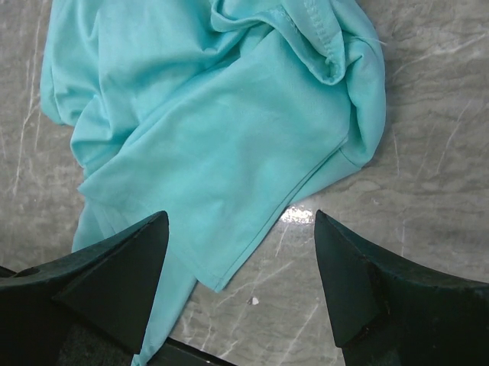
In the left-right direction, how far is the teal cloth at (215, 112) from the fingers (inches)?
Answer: 0.9 in to the left, roughly.
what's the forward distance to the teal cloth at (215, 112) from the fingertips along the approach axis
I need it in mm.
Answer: It's 103 mm.
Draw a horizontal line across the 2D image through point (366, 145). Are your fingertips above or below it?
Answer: The fingertips appear below point (366, 145) in the 2D image.
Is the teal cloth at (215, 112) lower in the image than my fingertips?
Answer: No.
